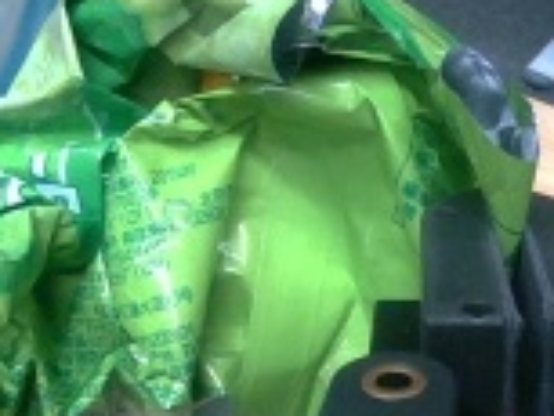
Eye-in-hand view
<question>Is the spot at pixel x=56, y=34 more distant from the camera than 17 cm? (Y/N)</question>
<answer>N</answer>
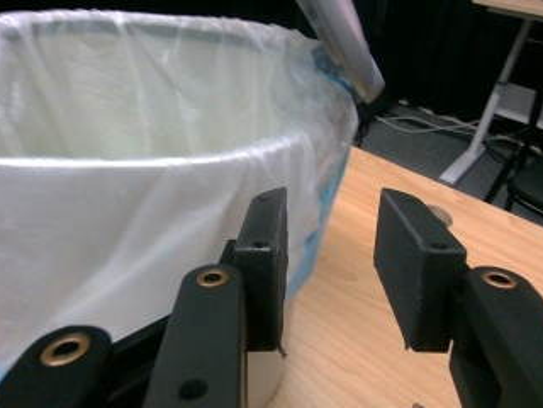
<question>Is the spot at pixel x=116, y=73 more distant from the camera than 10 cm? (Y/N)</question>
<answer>Y</answer>
